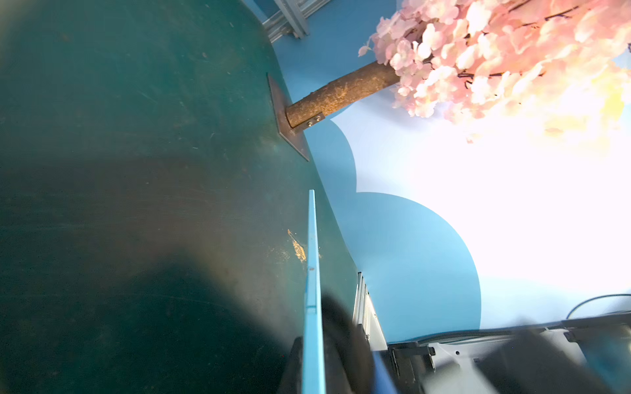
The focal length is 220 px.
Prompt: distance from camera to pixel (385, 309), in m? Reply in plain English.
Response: Looking through the camera, pixel (385, 309) is about 0.730 meters away.

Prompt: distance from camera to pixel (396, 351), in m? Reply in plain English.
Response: Looking through the camera, pixel (396, 351) is about 0.437 meters away.

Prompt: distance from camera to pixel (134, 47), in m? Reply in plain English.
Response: Looking through the camera, pixel (134, 47) is about 0.188 meters away.

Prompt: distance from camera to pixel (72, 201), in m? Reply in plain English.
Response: Looking through the camera, pixel (72, 201) is about 0.124 meters away.

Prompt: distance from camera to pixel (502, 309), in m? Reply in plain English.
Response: Looking through the camera, pixel (502, 309) is about 0.640 meters away.

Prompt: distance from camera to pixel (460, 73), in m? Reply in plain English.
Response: Looking through the camera, pixel (460, 73) is about 0.373 meters away.

